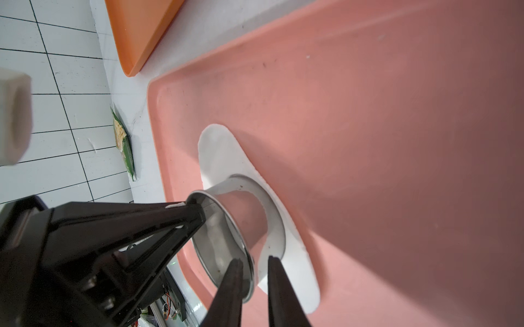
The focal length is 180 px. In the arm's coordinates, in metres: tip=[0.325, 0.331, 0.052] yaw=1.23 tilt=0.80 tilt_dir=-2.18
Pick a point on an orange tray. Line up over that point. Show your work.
Orange tray: pixel (140, 19)
Where the gripper would land: (293, 239)
Offset right in the image ≈ -0.227 m
Offset up in the image ≈ 0.173 m
Image right, in the arm's axes = (cos(yaw), sin(yaw)) = (cos(1.23), sin(1.23)) = (0.334, 0.942)
Image up, in the arm's axes = (-sin(yaw), cos(yaw)) = (-0.942, 0.334)
Move = offset right × image right + offset up × image up = -0.227 × (0.334, 0.942) + 0.173 × (-0.942, 0.334) = (-0.239, -0.156) m
Target = tip + move = (0.325, 0.331) + (-0.239, -0.156) = (0.086, 0.175) m
Distance to move = √((-0.239)² + (-0.156)²) = 0.285 m
Lined up already (within 0.02 m)? 0.285 ≥ 0.02, so no
